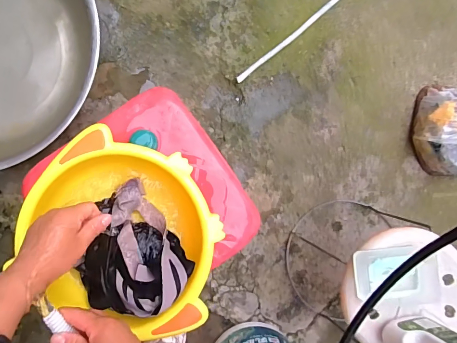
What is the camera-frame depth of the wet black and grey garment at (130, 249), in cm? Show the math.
Opposite edges: (96, 202), (169, 308)
Physical size across the view ≈ 18.1 cm
Size in the image = √((169 − 96)² + (308 − 202)²) = 129 px
Focal length ≈ 350 px
Depth = focal length × physical size / size in the image = 350 × 18.1 / 129 = 49.1 cm
